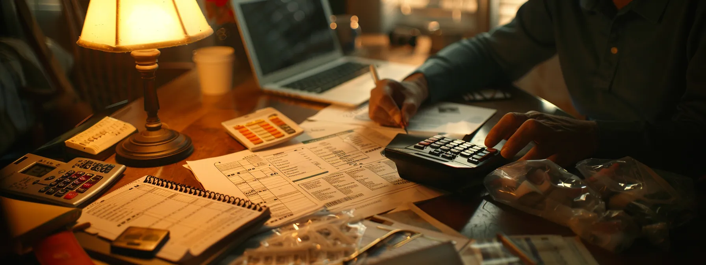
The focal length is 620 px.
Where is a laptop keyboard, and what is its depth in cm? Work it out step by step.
Position in the image: (329, 78)
Opposite edges: (285, 86), (369, 66)
Span in the image = sqrt((369 - 285)**2 + (86 - 66)**2) = 86 px
True span ~ 15.7 cm
Distance from the camera = focal length * true span / span in the image = 620 * 15.7 / 86 = 113.2 cm
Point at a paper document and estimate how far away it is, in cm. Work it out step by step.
Position in the image: (314, 176)
Opposite edges: (193, 172), (441, 193)
Span in the image = sqrt((441 - 193)**2 + (193 - 172)**2) = 249 px
True span ~ 29.2 cm
Distance from the camera = focal length * true span / span in the image = 620 * 29.2 / 249 = 72.7 cm
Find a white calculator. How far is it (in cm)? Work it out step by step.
Position in the image: (262, 129)
Opposite edges: (226, 129), (303, 129)
Span in the image = 303 - 226 = 77 px
True span ~ 10.5 cm
Distance from the camera = focal length * true span / span in the image = 620 * 10.5 / 77 = 84.5 cm
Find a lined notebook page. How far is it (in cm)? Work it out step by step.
Position in the image: (166, 215)
Opposite edges: (84, 209), (262, 213)
Span in the image = sqrt((262 - 84)**2 + (213 - 209)**2) = 178 px
True span ~ 17.6 cm
Distance from the camera = focal length * true span / span in the image = 620 * 17.6 / 178 = 61.3 cm
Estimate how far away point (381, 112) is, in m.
0.897
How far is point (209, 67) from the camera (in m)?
1.036
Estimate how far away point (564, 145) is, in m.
0.730
